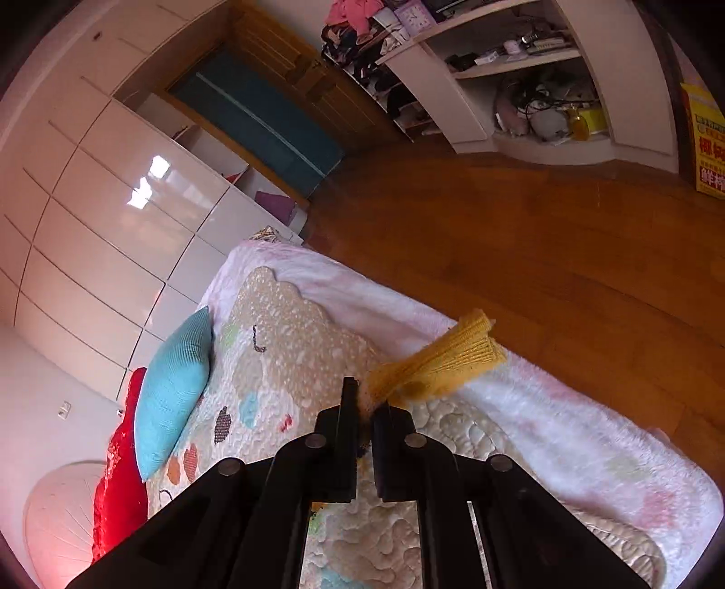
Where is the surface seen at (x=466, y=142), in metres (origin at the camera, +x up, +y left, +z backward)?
(0.874, -0.559, -1.162)

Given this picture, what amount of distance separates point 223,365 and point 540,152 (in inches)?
51.74

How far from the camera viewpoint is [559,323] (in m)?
0.617

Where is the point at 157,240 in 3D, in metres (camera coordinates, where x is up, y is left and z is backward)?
(0.505, 1.422, -1.547)

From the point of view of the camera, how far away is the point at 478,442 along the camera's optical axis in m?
0.152

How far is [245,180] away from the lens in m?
2.197

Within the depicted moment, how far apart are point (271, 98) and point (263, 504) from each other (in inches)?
130.43

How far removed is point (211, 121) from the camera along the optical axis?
200.8 cm

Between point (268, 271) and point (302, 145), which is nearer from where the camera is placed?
point (268, 271)

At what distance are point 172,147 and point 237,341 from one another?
6.001 ft

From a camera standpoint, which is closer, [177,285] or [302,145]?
[177,285]

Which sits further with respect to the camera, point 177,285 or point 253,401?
point 177,285

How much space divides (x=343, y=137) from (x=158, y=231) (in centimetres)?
196.7

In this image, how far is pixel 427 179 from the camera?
141.0 centimetres

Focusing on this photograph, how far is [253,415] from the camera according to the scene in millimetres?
351

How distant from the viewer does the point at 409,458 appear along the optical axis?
0.243 ft

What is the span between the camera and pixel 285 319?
0.411 meters

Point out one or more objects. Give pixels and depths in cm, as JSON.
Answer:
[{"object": "white fleece blanket", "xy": [567, 431], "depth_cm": 13.3}]
